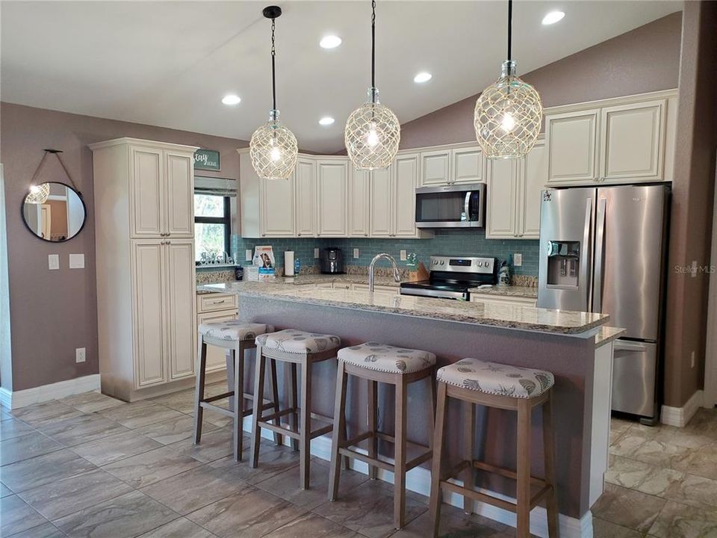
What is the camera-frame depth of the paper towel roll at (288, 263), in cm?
591.4
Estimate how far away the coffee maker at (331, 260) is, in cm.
623.4
